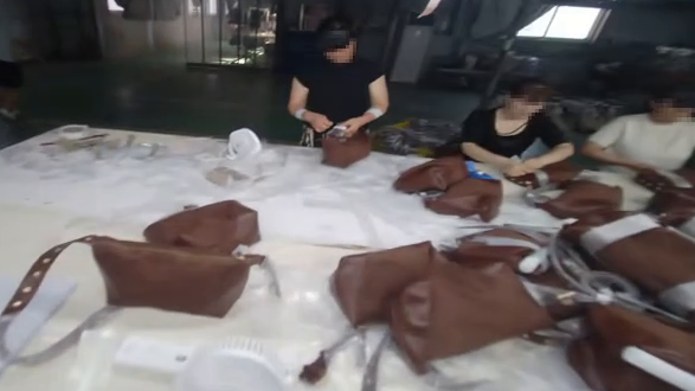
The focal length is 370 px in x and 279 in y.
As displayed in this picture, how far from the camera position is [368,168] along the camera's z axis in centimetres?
171.1

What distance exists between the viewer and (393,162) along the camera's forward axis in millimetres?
1907

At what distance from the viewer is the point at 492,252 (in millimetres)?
1046

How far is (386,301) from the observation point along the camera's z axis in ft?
3.025

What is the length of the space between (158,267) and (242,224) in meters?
0.297

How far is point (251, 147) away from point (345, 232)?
0.630m

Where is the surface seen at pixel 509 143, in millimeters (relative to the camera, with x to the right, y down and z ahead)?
(829, -374, 2099)

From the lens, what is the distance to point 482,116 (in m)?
2.232

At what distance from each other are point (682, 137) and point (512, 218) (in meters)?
1.464

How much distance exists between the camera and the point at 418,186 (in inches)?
58.89

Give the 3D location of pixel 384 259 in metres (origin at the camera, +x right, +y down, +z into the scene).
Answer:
(0.080, 0.200, 0.982)

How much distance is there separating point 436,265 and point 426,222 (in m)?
0.336

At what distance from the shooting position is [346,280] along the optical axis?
92.6 cm

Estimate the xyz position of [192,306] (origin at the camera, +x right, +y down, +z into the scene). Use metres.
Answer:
(-0.341, 0.319, 0.831)

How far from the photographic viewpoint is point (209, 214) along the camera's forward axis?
41.34 inches

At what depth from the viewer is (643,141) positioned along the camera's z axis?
7.487 ft
